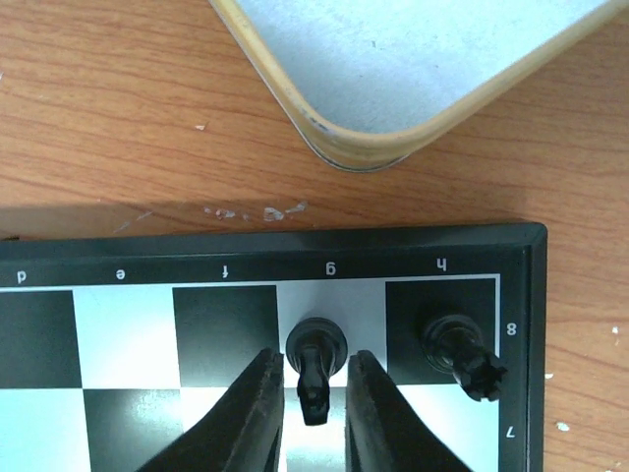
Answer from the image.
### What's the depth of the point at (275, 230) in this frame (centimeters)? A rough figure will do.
13 cm.

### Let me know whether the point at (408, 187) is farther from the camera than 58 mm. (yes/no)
Yes.

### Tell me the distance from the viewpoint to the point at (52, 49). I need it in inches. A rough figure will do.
5 in.

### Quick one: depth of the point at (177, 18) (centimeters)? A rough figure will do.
12 cm.

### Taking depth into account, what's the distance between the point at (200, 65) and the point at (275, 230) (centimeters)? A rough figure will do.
6 cm.

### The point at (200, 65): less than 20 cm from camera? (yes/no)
Yes.

